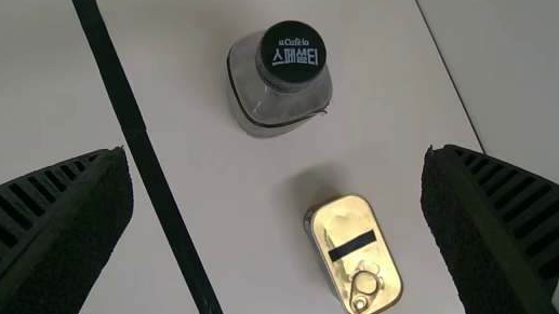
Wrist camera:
Report the longest visible dimension of the can. Report lengths in meters. Reply in plain English.

Lengthwise, the can comes in at around 0.101 m.

Now determine: the black cap or the can, which is farther from the camera? Reply in plain English.

Of the black cap and the can, the more distant from the viewpoint is the can.

How wide does the hand have to open to take the can in meters? Reply in plain English.

The can is roughly 0.058 m across.

What's the distance to the bottle at x=279, y=80 from the camera position in meters? Reply in plain English.

The bottle at x=279, y=80 has a depth from the camera of 0.241 m.

Can you estimate how wide the black cap actually is in meters? Reply in plain English.

The estimated width of the black cap is 0.041 m.

